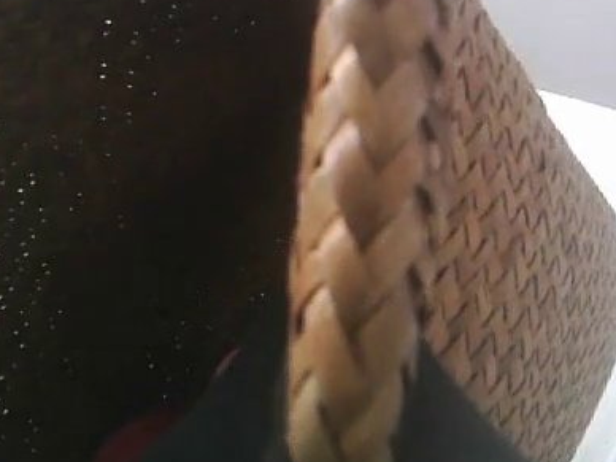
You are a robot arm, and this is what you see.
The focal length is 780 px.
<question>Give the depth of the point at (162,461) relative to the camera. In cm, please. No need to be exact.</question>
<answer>8</answer>
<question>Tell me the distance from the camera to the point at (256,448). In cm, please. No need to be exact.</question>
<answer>8</answer>
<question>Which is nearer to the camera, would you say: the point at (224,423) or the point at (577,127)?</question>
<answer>point at (224,423)</answer>
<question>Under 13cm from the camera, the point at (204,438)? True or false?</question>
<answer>true</answer>
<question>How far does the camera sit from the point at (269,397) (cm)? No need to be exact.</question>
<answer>9</answer>
